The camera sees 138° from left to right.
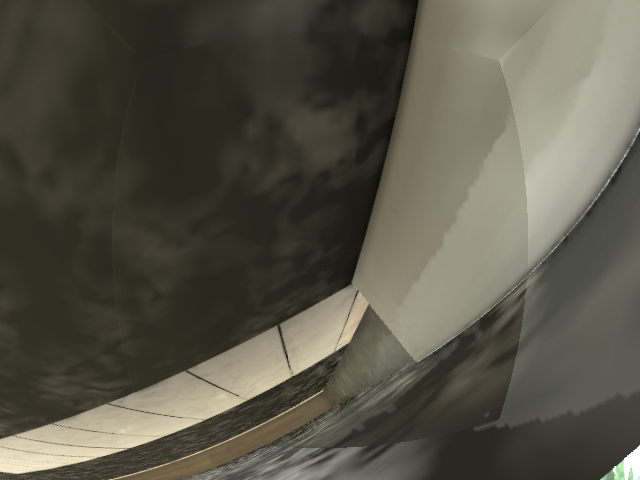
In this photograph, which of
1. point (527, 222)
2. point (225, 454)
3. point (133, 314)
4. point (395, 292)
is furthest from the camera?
point (225, 454)

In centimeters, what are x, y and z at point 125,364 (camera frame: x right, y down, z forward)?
(-13.7, 8.8, 13.7)

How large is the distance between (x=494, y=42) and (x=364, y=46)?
0.052m

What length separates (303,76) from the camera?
83 mm

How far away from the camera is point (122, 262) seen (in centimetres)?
9.1

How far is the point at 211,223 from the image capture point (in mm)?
108

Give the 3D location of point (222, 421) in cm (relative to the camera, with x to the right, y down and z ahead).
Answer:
(-22.1, 41.1, 47.4)

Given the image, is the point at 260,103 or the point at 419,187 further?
the point at 419,187

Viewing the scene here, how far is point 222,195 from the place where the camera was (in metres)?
0.102

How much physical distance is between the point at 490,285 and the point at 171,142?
15.1 centimetres

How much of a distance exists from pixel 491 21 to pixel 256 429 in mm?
1475

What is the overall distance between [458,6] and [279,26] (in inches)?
2.80

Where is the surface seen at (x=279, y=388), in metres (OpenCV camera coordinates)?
(-0.083, 0.305, 0.482)

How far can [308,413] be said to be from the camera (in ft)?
3.707

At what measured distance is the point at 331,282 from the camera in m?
0.227

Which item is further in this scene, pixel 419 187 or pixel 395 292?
pixel 395 292

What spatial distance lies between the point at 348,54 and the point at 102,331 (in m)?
0.181

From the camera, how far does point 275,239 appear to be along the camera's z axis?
0.466ft

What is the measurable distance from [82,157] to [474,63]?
0.142 metres

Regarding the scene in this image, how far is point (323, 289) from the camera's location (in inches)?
8.99

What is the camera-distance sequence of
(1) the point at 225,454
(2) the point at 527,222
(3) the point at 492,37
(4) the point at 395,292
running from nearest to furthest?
(3) the point at 492,37 < (2) the point at 527,222 < (4) the point at 395,292 < (1) the point at 225,454

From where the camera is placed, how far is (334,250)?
0.621ft

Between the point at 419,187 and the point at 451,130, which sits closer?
the point at 451,130
